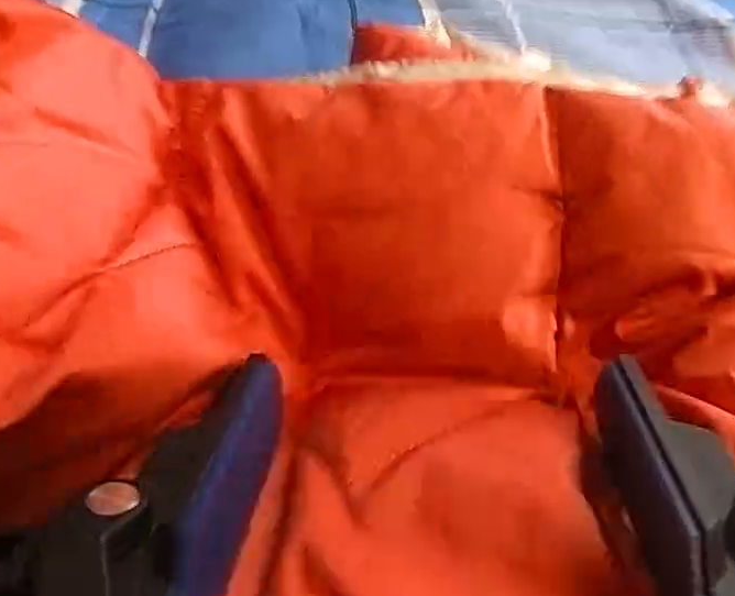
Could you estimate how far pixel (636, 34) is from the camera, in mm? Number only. 305
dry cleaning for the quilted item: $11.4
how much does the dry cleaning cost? the dry cleaning costs $11.4.
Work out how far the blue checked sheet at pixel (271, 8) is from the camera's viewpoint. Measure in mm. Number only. 285
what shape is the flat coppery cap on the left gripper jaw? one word round
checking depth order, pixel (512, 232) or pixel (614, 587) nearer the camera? pixel (614, 587)
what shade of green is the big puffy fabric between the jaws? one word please orange
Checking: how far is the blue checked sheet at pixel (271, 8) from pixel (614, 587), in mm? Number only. 274
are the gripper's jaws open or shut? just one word open
